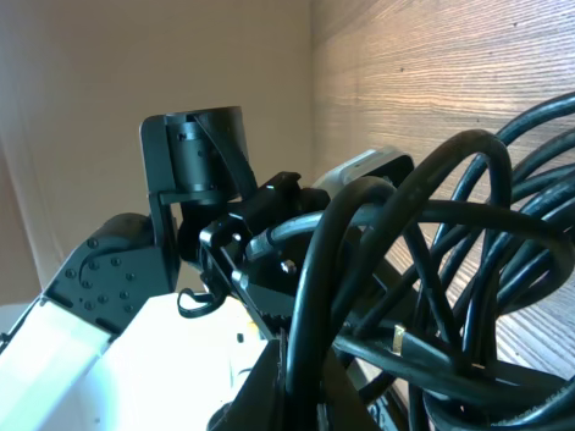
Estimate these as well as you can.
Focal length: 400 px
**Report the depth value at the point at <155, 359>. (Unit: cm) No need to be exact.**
259 centimetres

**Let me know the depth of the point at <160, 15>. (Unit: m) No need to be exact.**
0.71 metres

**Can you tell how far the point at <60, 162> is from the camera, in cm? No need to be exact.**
77 centimetres

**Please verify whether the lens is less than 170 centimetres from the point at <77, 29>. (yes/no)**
yes

